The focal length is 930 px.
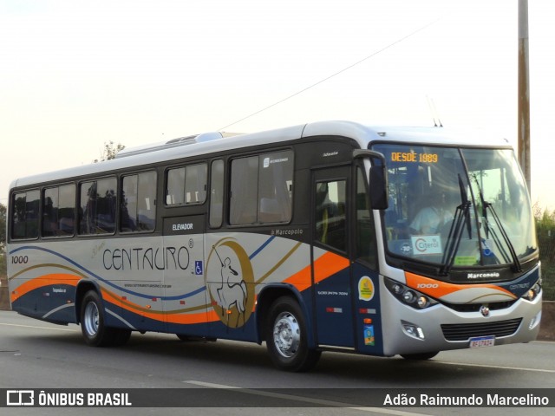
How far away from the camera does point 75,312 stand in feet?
59.2

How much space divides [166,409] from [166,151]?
676 cm

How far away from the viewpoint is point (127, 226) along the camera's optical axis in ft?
54.0

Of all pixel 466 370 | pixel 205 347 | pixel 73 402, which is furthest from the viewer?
pixel 205 347

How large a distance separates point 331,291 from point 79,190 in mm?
8245

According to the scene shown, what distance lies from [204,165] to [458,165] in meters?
4.49

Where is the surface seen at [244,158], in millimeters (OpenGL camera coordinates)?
(-484, 723, -13500)

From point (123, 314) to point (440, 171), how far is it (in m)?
7.41

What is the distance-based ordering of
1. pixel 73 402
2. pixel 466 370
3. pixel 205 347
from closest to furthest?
1. pixel 73 402
2. pixel 466 370
3. pixel 205 347

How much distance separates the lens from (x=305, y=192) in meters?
12.1

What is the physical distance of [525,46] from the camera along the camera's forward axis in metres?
19.3

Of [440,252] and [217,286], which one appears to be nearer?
[440,252]

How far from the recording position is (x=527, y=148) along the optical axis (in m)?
18.8

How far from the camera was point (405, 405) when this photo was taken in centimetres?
947

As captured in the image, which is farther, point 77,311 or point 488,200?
point 77,311

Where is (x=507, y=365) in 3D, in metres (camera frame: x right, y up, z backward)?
(3.15, -2.15, -12.74)

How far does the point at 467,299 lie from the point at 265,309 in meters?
3.24

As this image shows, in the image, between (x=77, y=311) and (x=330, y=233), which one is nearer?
(x=330, y=233)

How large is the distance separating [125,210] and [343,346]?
21.3 ft

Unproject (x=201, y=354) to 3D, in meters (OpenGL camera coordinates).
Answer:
(-1.28, -2.47, -15.77)

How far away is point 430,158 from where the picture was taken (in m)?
11.3

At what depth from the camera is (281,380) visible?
11633 millimetres

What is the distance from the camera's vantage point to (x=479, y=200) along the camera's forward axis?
11.4 m
